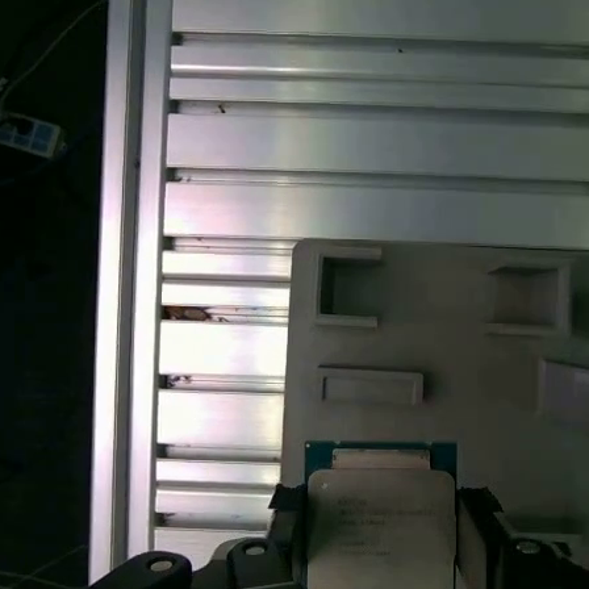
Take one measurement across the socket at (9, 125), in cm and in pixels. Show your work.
Physical size ≈ 7.3 cm
Endpoints: (3, 145), (13, 113)
Size in the image = sqrt((13 - 3)^2 + (145 - 113)^2) = 34 px
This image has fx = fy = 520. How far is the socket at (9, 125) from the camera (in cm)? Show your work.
Distance from the camera = focal length * physical size / size in the image = 520 * 7.3 / 34 = 111.6 cm
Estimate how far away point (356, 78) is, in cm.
29.8
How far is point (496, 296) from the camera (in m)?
0.29
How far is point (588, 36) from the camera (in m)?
0.30
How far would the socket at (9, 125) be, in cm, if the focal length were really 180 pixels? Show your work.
Distance from the camera = focal length * physical size / size in the image = 180 * 7.3 / 34 = 38.6 cm
